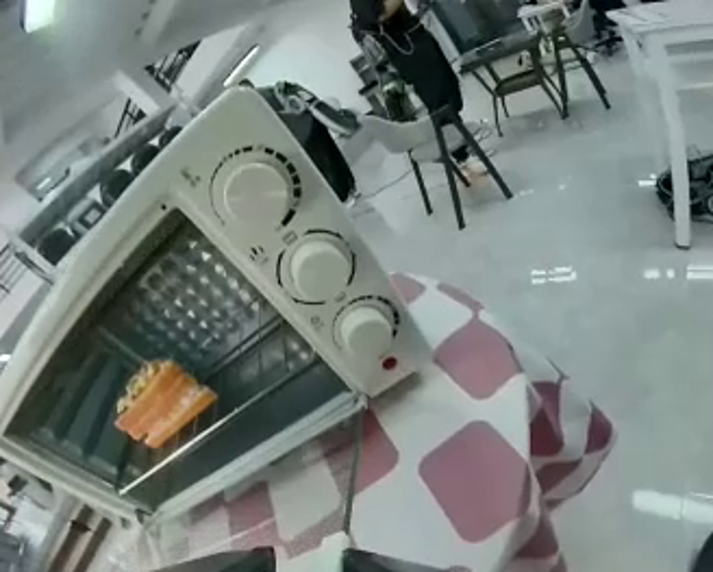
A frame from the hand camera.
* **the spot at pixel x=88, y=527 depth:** 151.5 cm
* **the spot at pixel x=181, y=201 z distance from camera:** 18.8 cm
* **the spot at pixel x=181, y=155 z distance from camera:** 17.7 cm
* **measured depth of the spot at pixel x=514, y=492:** 18.5 cm
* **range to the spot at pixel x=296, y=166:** 19.9 cm
